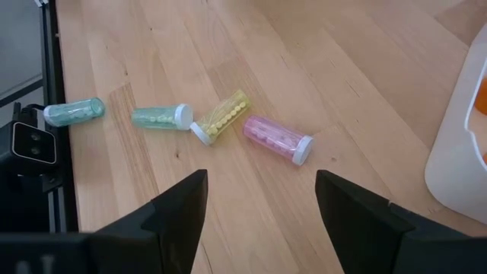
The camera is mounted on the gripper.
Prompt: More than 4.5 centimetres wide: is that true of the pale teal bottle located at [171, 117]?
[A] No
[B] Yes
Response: A

